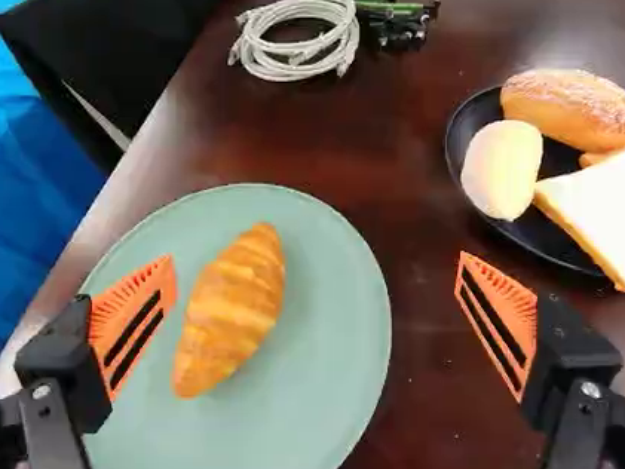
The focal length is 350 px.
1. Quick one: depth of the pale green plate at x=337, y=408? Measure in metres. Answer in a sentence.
Along the camera's viewing axis, the pale green plate at x=337, y=408 is 0.240 metres out.
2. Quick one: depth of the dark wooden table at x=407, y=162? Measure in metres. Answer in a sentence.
Along the camera's viewing axis, the dark wooden table at x=407, y=162 is 0.389 metres out.
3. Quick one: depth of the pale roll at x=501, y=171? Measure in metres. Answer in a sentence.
Along the camera's viewing axis, the pale roll at x=501, y=171 is 0.310 metres out.
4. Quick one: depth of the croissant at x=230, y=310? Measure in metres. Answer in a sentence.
Along the camera's viewing axis, the croissant at x=230, y=310 is 0.254 metres out.
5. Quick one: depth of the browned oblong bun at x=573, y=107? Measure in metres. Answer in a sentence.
Along the camera's viewing axis, the browned oblong bun at x=573, y=107 is 0.340 metres out.
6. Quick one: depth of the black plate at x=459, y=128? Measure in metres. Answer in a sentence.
Along the camera's viewing axis, the black plate at x=459, y=128 is 0.405 metres out.
